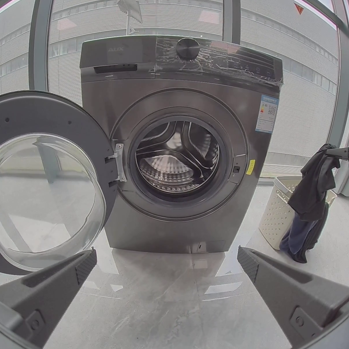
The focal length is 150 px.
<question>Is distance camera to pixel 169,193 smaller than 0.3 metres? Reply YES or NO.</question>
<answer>NO</answer>
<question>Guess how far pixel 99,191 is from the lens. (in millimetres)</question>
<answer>310 millimetres</answer>
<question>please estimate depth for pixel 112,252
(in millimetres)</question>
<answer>653 millimetres</answer>
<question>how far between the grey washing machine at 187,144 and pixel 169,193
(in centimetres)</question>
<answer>27.1 centimetres</answer>
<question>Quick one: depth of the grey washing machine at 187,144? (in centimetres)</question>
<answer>73.2 centimetres</answer>
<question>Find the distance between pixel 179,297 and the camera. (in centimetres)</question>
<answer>50.0 centimetres</answer>
